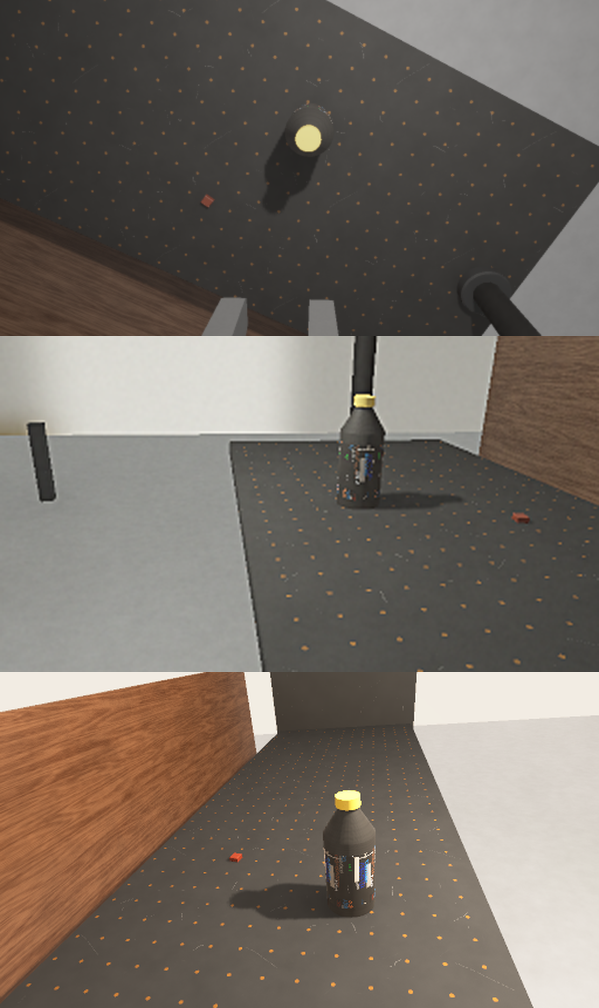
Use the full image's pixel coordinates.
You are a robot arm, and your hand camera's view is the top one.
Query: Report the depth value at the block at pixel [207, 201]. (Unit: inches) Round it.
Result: 22 inches
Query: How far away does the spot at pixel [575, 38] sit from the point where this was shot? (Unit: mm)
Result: 1103 millimetres
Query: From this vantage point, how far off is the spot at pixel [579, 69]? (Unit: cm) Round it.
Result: 113 centimetres
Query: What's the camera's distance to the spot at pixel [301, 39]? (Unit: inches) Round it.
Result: 19 inches
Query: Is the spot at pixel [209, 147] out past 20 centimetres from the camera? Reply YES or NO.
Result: YES
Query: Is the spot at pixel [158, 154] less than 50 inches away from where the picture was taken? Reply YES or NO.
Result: YES
